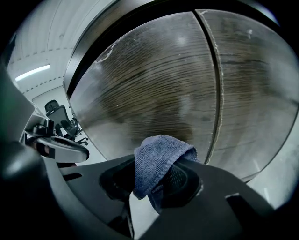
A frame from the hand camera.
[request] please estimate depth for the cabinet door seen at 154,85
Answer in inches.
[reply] It's 3.0in away.
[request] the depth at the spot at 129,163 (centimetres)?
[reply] It's roughly 7.0cm from the lens.
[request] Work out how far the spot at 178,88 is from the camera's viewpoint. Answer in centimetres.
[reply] Around 6.9cm.
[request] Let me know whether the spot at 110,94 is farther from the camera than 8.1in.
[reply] no
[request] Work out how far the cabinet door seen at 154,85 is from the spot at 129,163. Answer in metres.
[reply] 0.092m or so.
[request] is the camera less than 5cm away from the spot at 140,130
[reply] no
